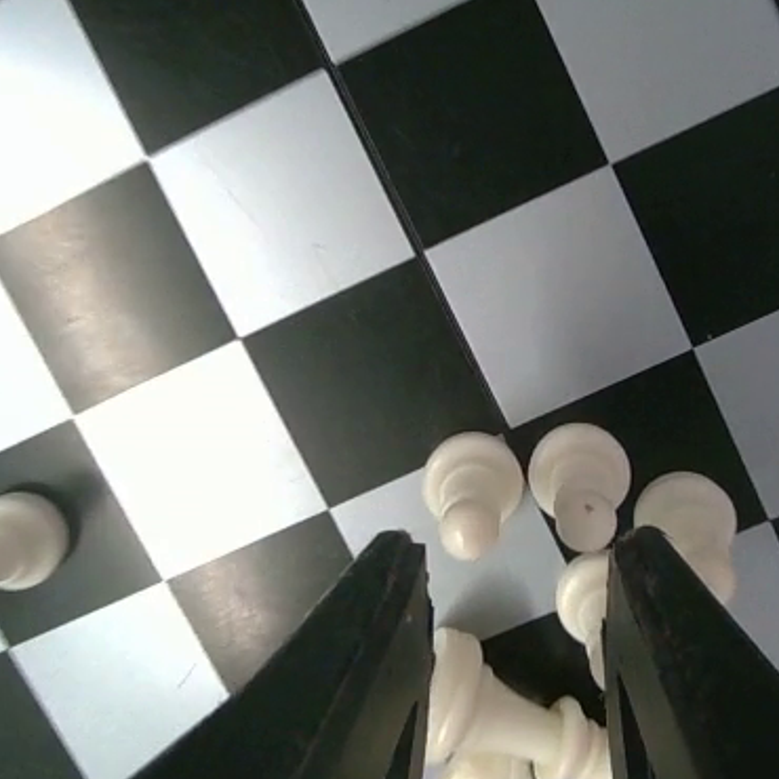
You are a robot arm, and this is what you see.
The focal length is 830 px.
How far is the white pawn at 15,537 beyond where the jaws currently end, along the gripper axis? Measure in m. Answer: 0.026
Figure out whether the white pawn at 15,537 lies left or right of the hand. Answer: left
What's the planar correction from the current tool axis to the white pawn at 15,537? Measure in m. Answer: 0.080 to the left; 0.022 down
